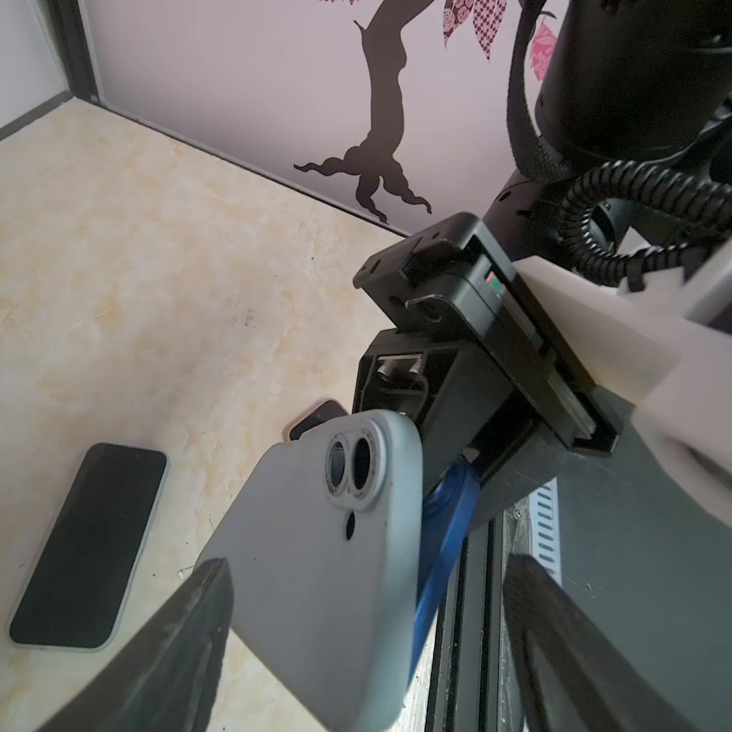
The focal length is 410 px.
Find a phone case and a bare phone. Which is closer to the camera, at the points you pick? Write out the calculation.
Phone case: pixel (316, 540), depth ≈ 12.8 cm
Bare phone: pixel (68, 611), depth ≈ 31.5 cm
Comparison: 12.8 < 31.5
Closer: phone case
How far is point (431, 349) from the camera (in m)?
0.13
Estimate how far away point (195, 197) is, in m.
0.61
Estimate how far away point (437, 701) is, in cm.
35.5
